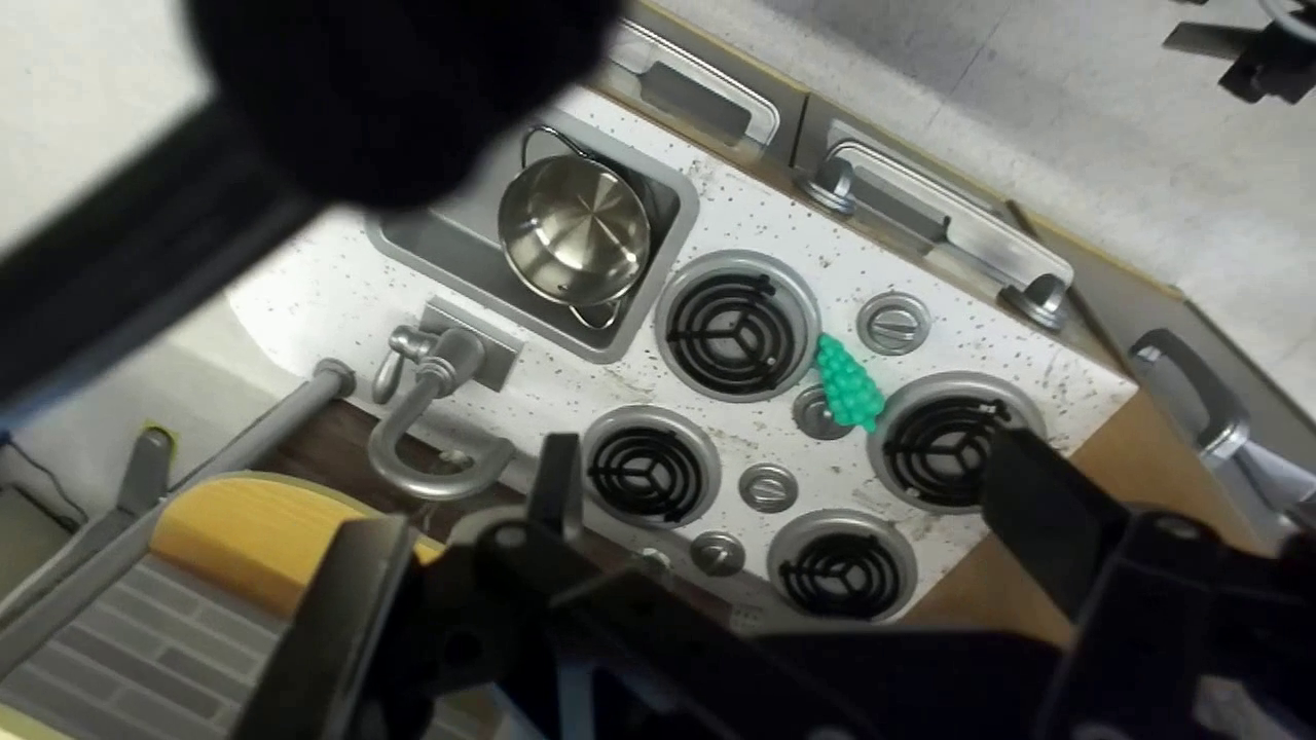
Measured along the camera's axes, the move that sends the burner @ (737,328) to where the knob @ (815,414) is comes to 6.7cm to the right, 7.1cm down and 2.0cm forward.
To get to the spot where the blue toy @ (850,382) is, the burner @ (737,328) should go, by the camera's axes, 8.5cm to the right, 4.4cm down and 2.6cm back.
